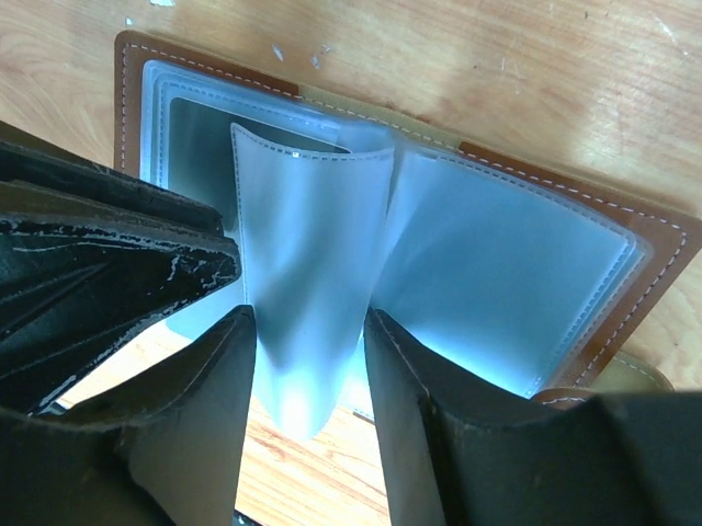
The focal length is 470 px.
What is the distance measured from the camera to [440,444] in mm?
70

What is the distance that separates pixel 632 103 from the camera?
10.8 cm

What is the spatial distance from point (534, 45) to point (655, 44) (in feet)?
0.076

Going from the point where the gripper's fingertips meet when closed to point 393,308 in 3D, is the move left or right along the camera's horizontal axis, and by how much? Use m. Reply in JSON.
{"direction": "right", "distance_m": 0.029}

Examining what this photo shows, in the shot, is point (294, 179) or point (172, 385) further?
point (294, 179)

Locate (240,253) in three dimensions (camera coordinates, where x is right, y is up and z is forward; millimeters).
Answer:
(-33, 3, 138)

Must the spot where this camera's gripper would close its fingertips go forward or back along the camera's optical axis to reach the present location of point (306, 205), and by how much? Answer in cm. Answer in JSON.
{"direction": "back", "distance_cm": 3.0}

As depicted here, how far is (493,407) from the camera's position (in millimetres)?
71

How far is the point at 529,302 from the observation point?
0.122 m

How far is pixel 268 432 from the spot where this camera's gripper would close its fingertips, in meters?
0.075

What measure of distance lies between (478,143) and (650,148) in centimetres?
3.7

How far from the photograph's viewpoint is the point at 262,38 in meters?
0.124

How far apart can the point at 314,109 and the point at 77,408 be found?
87 mm

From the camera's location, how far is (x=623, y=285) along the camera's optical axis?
114 mm

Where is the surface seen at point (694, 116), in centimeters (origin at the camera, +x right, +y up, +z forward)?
(7.3, 3.1, 10.6)

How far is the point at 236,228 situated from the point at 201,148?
2.4 cm

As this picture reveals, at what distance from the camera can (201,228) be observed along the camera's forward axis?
12.5cm

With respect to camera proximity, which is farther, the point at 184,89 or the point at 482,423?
the point at 184,89

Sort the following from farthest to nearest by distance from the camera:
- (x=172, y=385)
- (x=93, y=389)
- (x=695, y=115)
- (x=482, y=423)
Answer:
(x=93, y=389) > (x=695, y=115) > (x=172, y=385) > (x=482, y=423)

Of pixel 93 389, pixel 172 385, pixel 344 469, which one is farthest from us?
pixel 93 389

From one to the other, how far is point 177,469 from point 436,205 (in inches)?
3.26

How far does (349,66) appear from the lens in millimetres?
121

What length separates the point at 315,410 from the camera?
162mm

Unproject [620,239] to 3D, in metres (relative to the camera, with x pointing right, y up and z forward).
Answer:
(0.061, 0.005, 0.111)

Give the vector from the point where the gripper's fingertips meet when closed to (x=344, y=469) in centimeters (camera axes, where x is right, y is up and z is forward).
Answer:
(1.5, -6.7, 4.4)

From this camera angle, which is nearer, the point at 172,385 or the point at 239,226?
the point at 172,385

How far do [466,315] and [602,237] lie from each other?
1.49 inches
